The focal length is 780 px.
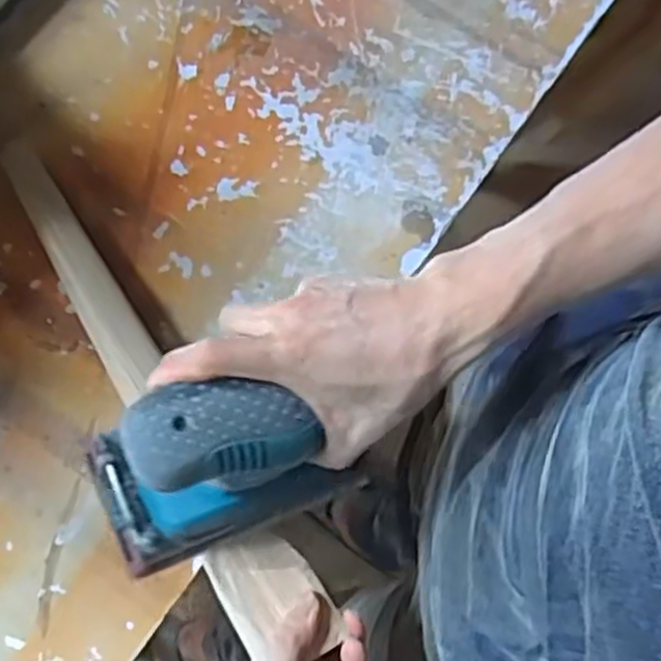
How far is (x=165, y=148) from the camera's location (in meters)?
0.67

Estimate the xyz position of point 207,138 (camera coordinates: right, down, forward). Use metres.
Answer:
(-0.111, -0.168, 0.672)

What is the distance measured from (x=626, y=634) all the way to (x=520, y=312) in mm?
152

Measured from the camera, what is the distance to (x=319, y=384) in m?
0.41

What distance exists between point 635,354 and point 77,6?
1.851 feet

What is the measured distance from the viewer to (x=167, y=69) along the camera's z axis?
68.4 centimetres

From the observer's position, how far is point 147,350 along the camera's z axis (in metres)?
0.57

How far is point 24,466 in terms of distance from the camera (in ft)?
1.91

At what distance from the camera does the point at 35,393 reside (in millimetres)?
599

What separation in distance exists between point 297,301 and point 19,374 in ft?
0.97

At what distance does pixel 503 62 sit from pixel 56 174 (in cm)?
41.0

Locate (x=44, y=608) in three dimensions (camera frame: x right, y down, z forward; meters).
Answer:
(-0.218, 0.211, 0.562)

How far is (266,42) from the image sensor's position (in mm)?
704

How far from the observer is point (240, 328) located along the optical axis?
440mm

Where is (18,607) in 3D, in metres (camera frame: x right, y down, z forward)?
(-0.237, 0.210, 0.558)

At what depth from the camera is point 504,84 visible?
2.376 feet
